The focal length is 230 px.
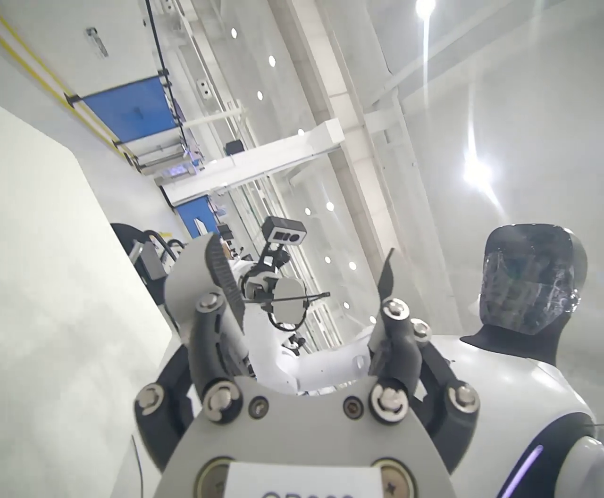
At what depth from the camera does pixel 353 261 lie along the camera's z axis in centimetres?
575.4

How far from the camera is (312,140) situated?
4447 millimetres

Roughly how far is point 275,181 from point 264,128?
1.373 metres

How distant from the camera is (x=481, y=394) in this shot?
284 millimetres

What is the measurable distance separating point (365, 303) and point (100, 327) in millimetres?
6212

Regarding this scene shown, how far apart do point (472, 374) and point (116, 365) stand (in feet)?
1.885

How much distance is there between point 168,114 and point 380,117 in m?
3.529

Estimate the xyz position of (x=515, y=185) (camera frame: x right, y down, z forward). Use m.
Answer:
(2.737, -0.848, 2.812)

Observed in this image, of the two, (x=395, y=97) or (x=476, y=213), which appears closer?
(x=476, y=213)

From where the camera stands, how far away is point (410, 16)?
9.703ft

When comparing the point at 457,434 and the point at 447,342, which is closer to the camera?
the point at 457,434

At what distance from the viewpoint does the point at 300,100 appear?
4.581 m

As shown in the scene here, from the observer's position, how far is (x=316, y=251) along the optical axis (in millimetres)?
6673

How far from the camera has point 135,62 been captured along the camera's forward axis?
2.374 m

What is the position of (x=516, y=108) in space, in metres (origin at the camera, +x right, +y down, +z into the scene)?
(2.529, -1.703, 2.487)

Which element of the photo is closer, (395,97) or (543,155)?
(543,155)

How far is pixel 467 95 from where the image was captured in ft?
9.463
